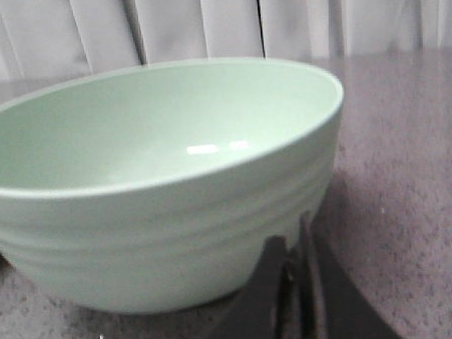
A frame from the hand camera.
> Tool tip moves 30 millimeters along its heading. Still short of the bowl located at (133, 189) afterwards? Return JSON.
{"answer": true}
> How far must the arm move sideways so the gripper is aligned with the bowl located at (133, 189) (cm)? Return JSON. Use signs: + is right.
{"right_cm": -5.7}
